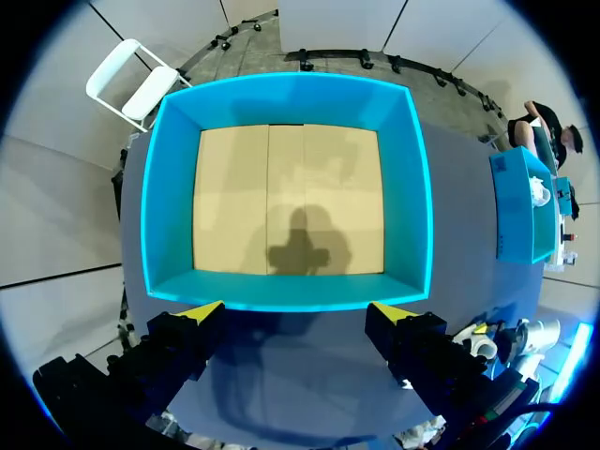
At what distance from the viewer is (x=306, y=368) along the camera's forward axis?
0.344 m

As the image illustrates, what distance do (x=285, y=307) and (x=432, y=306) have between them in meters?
0.357

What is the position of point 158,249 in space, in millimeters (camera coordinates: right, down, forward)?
(-200, 29, 233)

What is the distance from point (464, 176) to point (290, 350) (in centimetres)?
56.5

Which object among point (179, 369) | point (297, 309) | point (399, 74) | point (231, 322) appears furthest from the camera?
point (399, 74)

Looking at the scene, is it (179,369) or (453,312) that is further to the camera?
(453,312)

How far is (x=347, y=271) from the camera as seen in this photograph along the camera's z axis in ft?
1.111

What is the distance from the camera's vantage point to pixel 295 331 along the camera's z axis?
1.129 ft

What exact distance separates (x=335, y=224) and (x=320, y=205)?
41 mm

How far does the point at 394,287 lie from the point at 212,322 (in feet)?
0.809

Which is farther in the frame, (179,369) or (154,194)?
(154,194)

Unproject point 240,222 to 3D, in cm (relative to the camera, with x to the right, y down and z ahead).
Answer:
(-10.1, -1.2, 33.8)

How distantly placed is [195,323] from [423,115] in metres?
1.740

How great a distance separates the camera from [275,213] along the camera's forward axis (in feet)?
1.112

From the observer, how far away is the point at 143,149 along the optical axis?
342mm

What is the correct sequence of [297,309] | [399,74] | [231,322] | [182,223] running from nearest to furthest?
1. [297,309]
2. [182,223]
3. [231,322]
4. [399,74]

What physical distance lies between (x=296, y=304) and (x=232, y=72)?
5.487 feet

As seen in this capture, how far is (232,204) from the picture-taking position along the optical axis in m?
0.337

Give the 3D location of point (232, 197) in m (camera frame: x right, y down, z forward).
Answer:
(-0.116, -0.058, 0.337)

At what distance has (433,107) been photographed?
3.724ft

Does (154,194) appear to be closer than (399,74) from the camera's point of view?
Yes

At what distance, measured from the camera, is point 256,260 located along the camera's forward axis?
13.30 inches

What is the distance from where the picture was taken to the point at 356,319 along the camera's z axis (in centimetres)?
34.5
